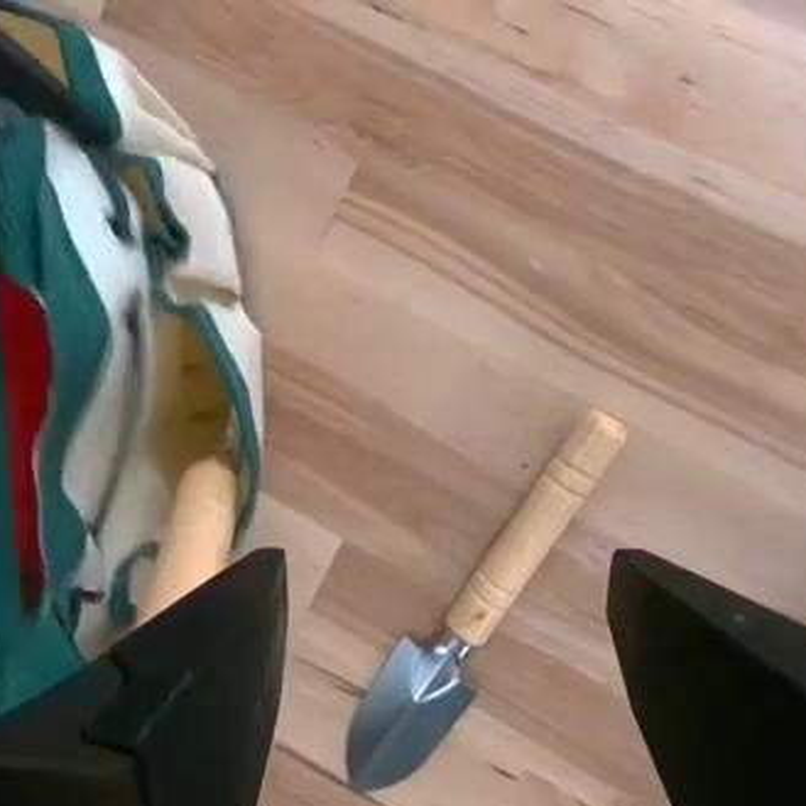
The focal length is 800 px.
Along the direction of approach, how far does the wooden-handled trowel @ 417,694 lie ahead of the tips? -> 142 mm.
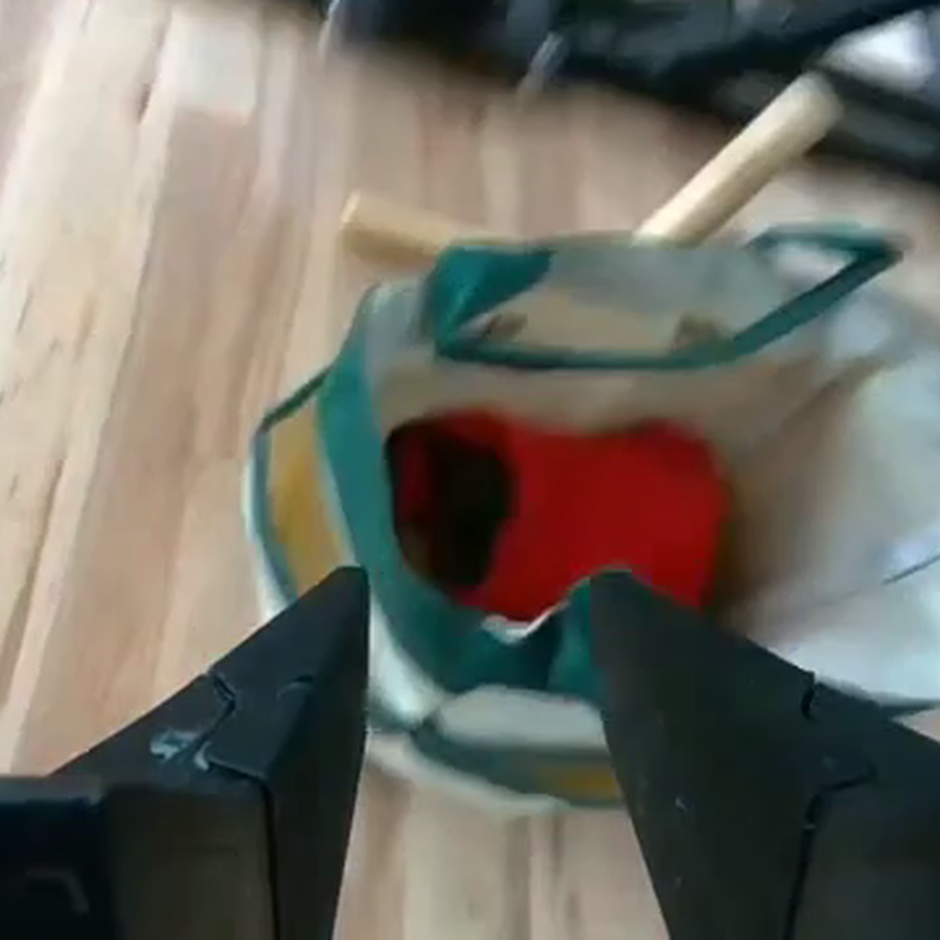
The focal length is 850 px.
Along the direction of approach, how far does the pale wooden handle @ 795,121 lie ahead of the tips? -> 177 mm.
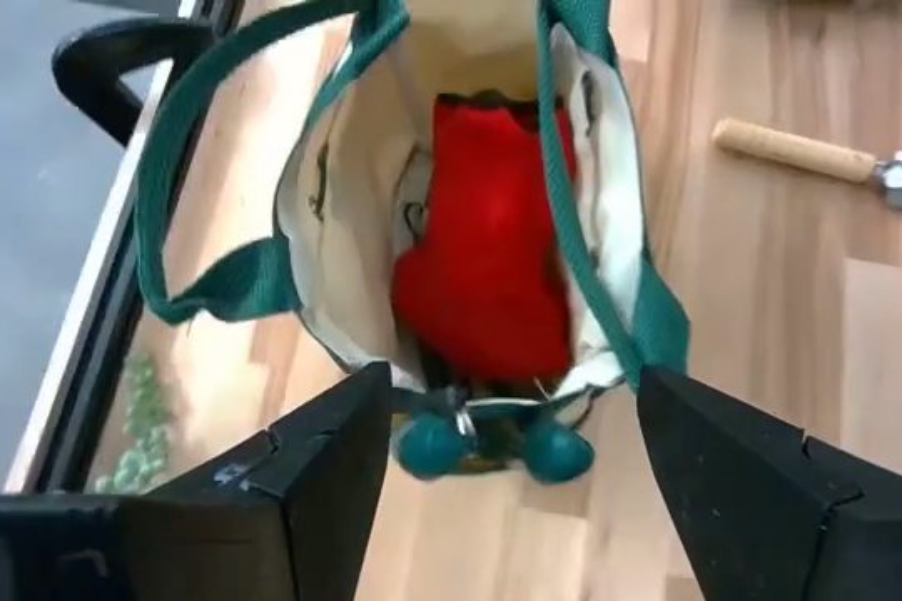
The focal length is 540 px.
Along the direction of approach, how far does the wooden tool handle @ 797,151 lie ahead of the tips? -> 240 mm.
